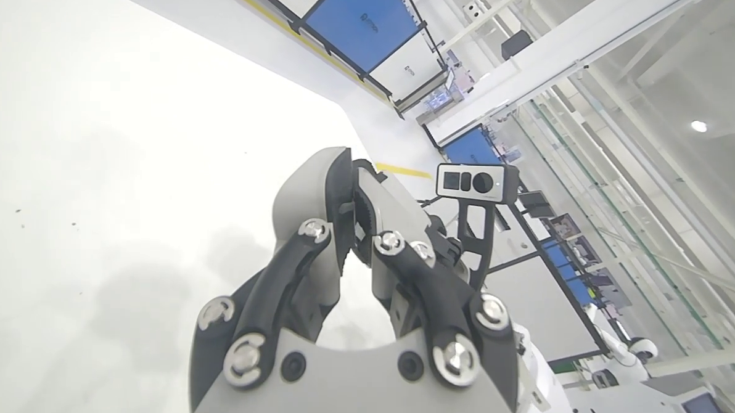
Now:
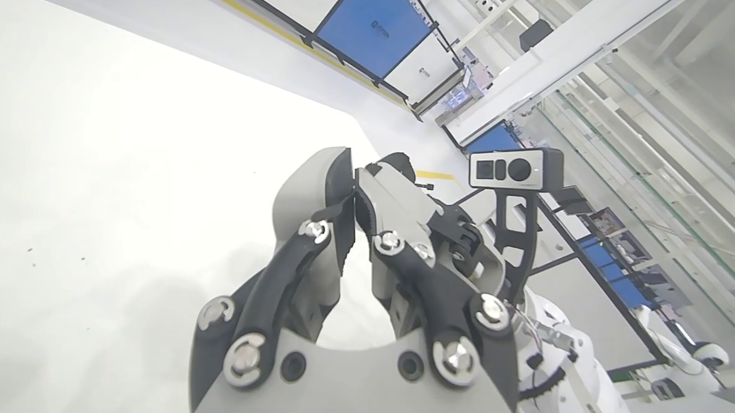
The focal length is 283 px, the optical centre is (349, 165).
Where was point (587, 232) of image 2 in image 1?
[548, 234]
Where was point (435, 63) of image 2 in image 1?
[420, 63]
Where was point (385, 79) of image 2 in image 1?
[371, 73]
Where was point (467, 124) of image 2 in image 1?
[446, 125]
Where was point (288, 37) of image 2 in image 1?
[275, 20]
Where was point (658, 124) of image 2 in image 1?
[618, 139]
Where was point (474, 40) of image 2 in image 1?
[459, 43]
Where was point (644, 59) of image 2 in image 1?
[610, 78]
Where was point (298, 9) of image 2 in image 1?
out of view
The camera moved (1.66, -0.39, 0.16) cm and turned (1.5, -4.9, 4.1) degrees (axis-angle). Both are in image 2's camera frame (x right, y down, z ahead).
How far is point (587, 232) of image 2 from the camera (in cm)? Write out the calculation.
Same point in image 1: (548, 234)
Lens distortion: small
With the camera's turn undone = (548, 234) rotated by (-1.5, 4.9, -4.1) degrees = (593, 231)
Shift in x = 593 - 587 = 6 px, too small to triangulate
Estimated depth ≈ 297.8 cm
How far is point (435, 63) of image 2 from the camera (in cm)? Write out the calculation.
Same point in image 1: (420, 63)
Lens distortion: small
With the camera's turn undone = (420, 63) rotated by (-1.5, 4.9, -4.1) degrees = (438, 63)
Shift in x = 438 - 435 = 3 px, too small to triangulate
Estimated depth ≈ 299.5 cm
